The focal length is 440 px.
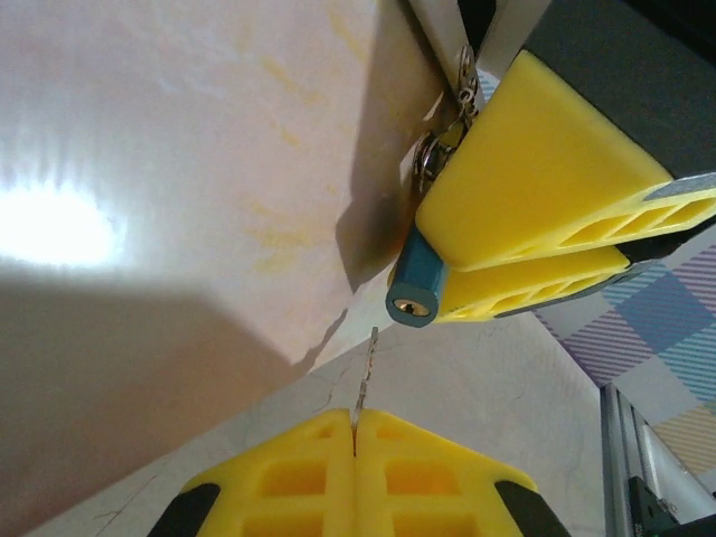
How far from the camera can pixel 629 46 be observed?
8.1 cm

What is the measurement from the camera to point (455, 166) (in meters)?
0.081

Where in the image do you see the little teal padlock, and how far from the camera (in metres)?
(414, 280), 0.084 metres

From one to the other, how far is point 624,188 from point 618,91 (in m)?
0.019

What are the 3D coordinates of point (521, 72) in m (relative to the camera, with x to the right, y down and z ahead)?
(0.031, -0.036, 0.078)

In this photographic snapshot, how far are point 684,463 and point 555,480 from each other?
42.3 centimetres

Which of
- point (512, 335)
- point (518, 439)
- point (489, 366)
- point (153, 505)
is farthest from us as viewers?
point (512, 335)

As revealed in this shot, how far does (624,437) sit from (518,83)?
24.16 inches

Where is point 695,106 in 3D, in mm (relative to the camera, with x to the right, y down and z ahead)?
(60, -29, 76)

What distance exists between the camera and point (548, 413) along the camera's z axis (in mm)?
442

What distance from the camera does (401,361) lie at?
1.079ft

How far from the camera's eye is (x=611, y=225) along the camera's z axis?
0.080 metres

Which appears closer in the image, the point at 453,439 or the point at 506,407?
the point at 453,439

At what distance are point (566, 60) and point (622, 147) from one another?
0.064 feet

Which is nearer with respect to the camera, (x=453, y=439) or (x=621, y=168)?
(x=621, y=168)

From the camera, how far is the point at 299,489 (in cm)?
7.4

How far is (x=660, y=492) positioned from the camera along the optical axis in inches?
19.49

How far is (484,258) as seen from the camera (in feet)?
0.260

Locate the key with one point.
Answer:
(366, 374)
